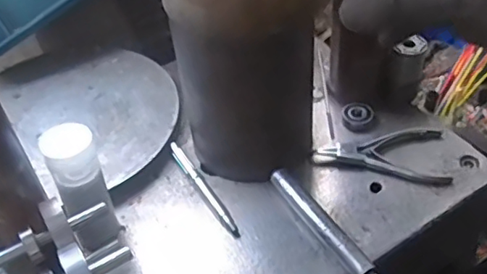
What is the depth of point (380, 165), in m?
0.587
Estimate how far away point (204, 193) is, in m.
0.571
